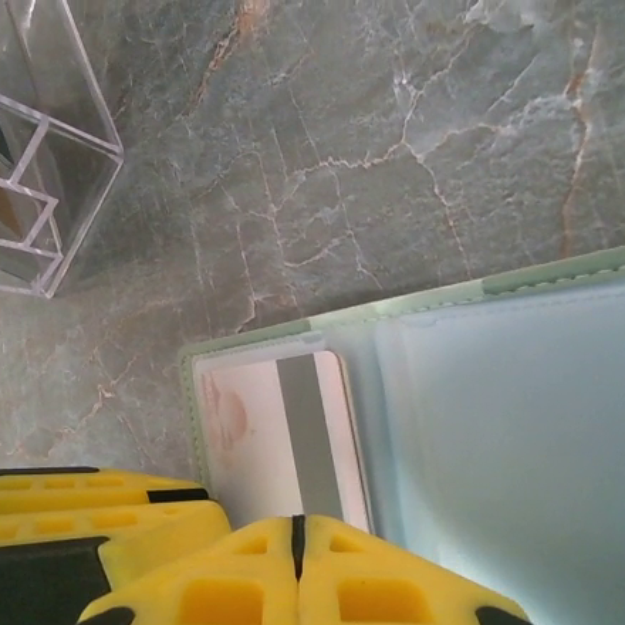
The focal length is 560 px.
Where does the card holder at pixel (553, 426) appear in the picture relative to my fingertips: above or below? In the picture, the card holder at pixel (553, 426) is above the fingertips.
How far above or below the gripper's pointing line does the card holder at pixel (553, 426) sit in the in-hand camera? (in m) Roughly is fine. Should be 0.02 metres up.
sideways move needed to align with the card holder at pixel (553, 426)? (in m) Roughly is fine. Approximately 0.04 metres to the right.
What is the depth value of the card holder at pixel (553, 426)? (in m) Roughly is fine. About 0.09 metres.
